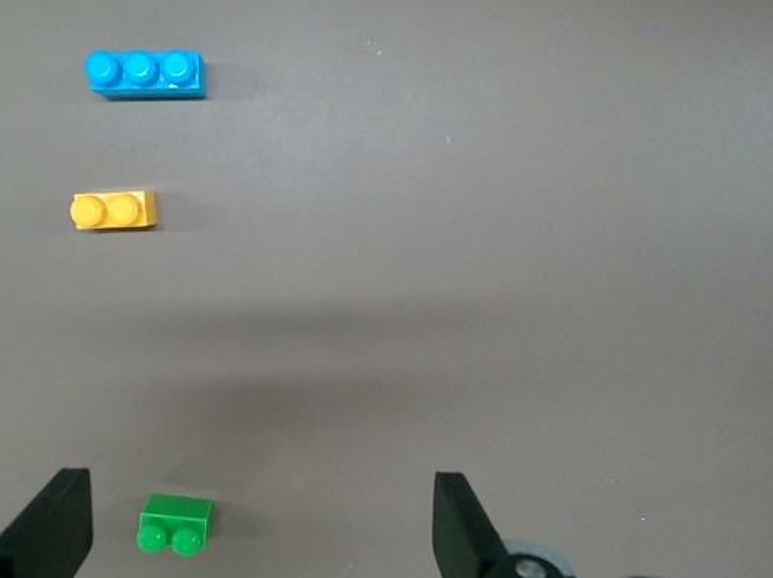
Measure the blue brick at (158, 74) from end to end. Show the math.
Real size: about 9.8 cm
Opposite edges: (87, 74), (205, 74)
Apparent size = 205 - 87 = 118 px
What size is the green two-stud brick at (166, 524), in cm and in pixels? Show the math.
Real size: about 6.4 cm
Opposite edges: (140, 521), (208, 529)
Apparent size = sqrt((208 - 140)^2 + (529 - 521)^2) = 68 px
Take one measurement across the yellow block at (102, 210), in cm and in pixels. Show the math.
Real size: about 7.0 cm
Opposite edges: (70, 212), (154, 208)
Apparent size = sqrt((154 - 70)^2 + (212 - 208)^2) = 84 px
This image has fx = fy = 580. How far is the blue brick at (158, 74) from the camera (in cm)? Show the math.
Distance = focal length * real size / apparent size = 580 * 9.8 / 118 = 48.2 cm
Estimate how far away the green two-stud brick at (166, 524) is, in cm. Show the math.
Distance = focal length * real size / apparent size = 580 * 6.4 / 68 = 54.6 cm
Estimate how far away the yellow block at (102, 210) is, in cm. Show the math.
Distance = focal length * real size / apparent size = 580 * 7.0 / 84 = 48.3 cm
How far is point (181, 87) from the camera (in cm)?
49.7
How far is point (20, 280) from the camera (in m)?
0.55
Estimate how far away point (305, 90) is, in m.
0.53
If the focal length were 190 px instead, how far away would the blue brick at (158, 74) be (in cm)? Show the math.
Distance = focal length * real size / apparent size = 190 * 9.8 / 118 = 15.8 cm
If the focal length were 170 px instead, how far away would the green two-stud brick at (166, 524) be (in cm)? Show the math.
Distance = focal length * real size / apparent size = 170 * 6.4 / 68 = 16.0 cm
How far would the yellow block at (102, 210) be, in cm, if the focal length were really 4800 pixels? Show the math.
Distance = focal length * real size / apparent size = 4800 * 7.0 / 84 = 400.0 cm
